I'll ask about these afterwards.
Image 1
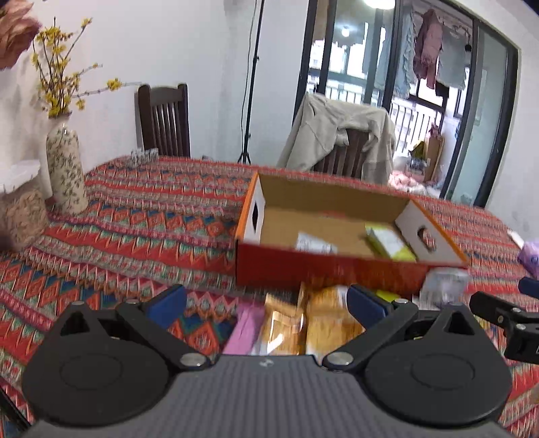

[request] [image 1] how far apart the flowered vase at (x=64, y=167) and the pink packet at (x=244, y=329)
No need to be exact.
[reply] Best guess: 0.41m.
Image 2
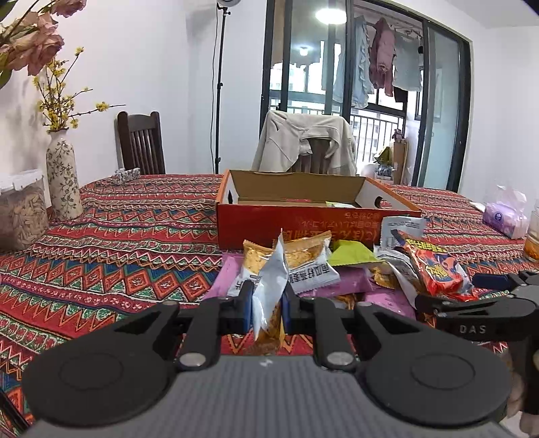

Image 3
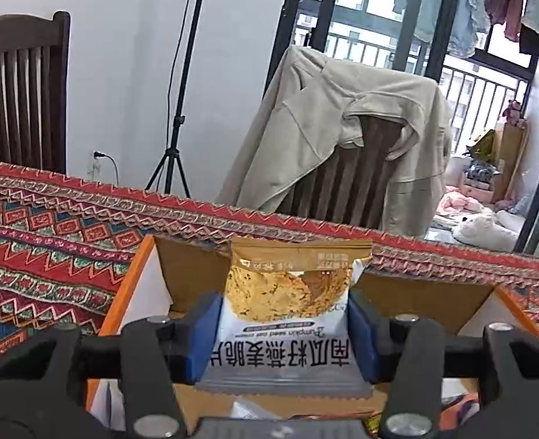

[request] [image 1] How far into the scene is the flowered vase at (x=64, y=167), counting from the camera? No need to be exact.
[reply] It's 0.33m away.
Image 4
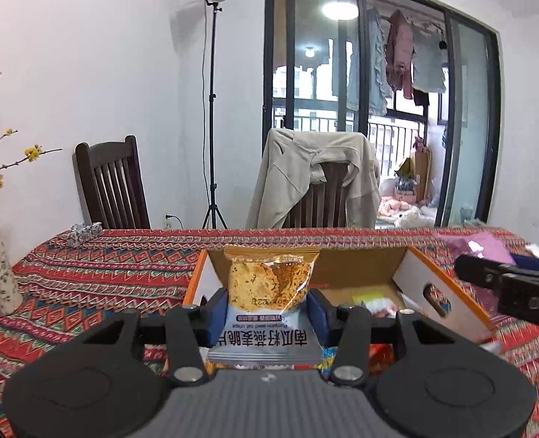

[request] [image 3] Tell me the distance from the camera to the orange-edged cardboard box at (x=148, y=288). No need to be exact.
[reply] Close to 0.31m.
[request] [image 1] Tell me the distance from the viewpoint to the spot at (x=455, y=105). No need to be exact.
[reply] Close to 2.72m.
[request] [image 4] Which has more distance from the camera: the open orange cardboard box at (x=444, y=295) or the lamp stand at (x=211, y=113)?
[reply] Probably the lamp stand.
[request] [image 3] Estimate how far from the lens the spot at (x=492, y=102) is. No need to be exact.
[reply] It's about 3.58m away.
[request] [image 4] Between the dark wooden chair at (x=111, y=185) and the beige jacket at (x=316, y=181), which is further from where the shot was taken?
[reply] The beige jacket sits farther back.
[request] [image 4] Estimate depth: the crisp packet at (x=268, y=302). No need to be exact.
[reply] It's 0.14m away.
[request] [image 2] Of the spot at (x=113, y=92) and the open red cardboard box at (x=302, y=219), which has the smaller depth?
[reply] The open red cardboard box at (x=302, y=219) sits closer.
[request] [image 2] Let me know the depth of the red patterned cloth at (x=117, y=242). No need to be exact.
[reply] Roughly 0.35m from the viewpoint.
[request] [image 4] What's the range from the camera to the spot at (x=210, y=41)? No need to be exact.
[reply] 1.40m.
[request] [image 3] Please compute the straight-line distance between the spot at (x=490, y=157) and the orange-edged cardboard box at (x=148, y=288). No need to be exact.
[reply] I'd say 3.96m.
